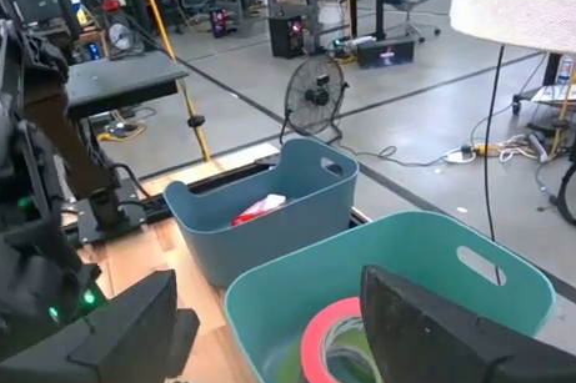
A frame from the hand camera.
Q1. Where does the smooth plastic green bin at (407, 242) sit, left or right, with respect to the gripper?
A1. right

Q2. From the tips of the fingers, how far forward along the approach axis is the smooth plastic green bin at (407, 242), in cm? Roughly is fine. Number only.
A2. 35

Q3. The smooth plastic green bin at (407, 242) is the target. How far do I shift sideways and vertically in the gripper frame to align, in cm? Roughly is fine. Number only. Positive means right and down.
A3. [20, 15]

